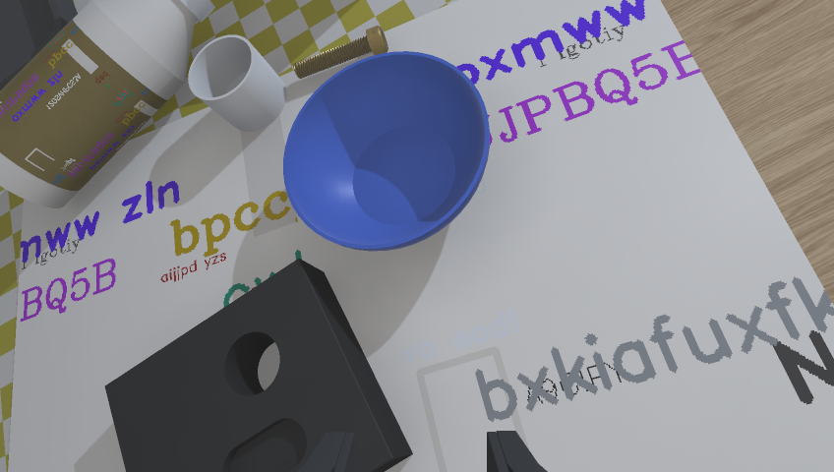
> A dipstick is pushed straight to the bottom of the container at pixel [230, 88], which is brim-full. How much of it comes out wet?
~2.9 centimeters
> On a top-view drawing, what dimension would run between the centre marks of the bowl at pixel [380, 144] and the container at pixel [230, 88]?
~11.6 centimeters
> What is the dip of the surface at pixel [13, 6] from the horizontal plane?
~0°
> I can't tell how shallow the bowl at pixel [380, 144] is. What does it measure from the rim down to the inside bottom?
~3.4 centimeters
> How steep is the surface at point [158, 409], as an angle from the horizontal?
~0°
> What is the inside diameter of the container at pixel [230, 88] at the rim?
~3.9 centimeters
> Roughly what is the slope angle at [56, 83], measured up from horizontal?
~29°
